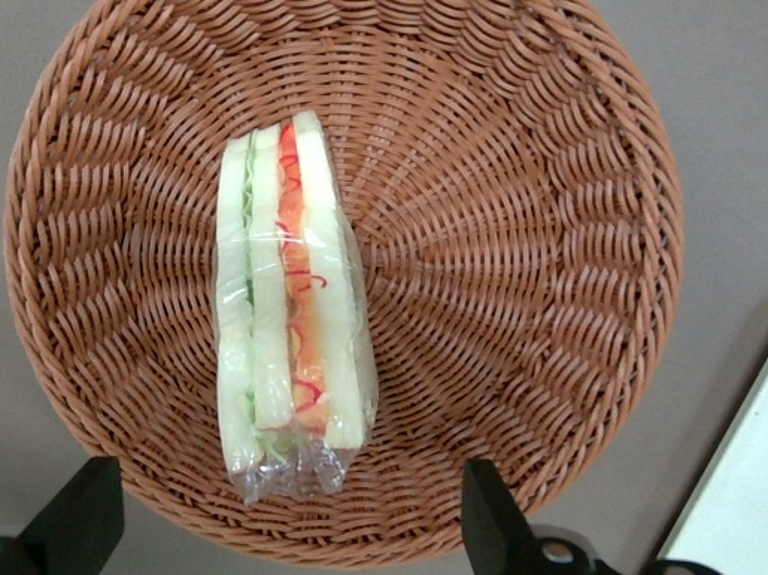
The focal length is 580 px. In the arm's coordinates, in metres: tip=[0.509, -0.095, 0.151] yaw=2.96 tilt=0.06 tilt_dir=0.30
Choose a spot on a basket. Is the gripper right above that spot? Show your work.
Basket: pixel (503, 155)
Spot straight below the gripper: (306, 426)
Gap right in the picture ≈ 0.085 m
Gap up in the picture ≈ 0.089 m
Picture right, in the arm's axes = (cos(yaw), sin(yaw)) = (cos(2.96), sin(2.96)) = (-0.984, 0.181)
Picture up, in the arm's axes = (-sin(yaw), cos(yaw)) = (-0.181, -0.984)
Move = gap right × picture right + gap up × picture up = 0.085 × (-0.984, 0.181) + 0.089 × (-0.181, -0.984) = (-0.100, -0.072) m
Goal = tip + move = (0.509, -0.095) + (-0.100, -0.072) = (0.409, -0.167) m
Length of the move = √((-0.100)² + (-0.072)²) = 0.123 m
Lined up (within 0.02 m)? 0.123 ≥ 0.02, so no
